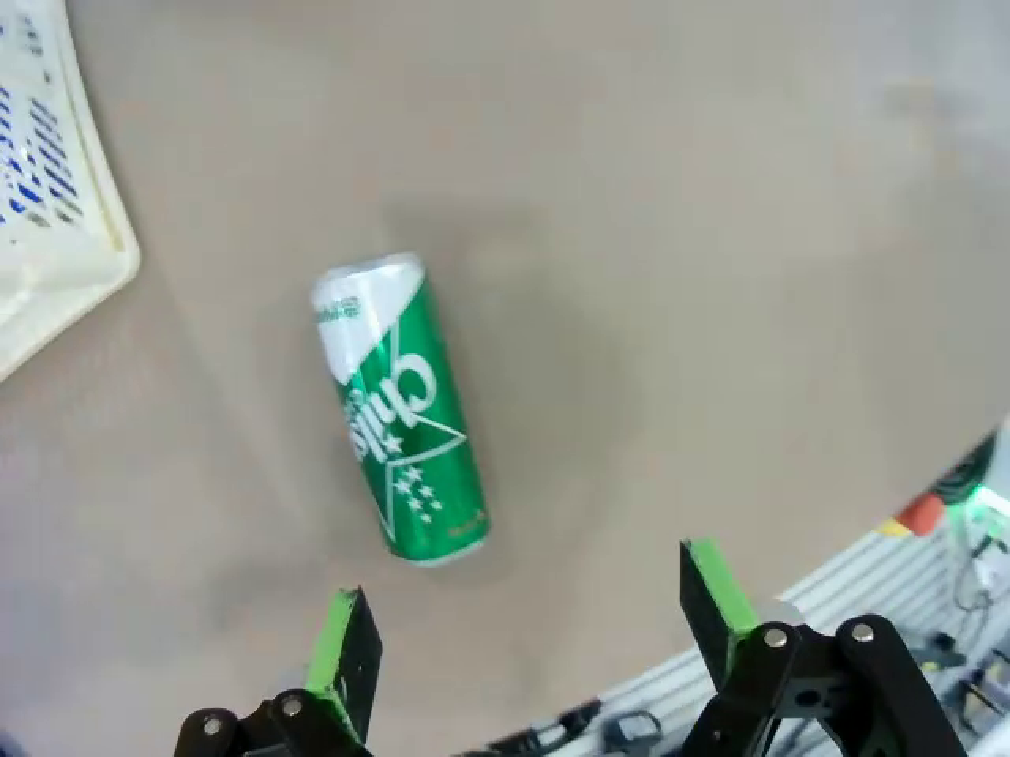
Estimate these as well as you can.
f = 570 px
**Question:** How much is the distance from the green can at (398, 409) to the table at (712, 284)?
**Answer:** 0.179m.

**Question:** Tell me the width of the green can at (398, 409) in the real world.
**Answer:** 0.050m.

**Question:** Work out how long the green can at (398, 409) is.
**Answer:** 0.133m.

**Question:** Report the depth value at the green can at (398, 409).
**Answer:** 0.226m.

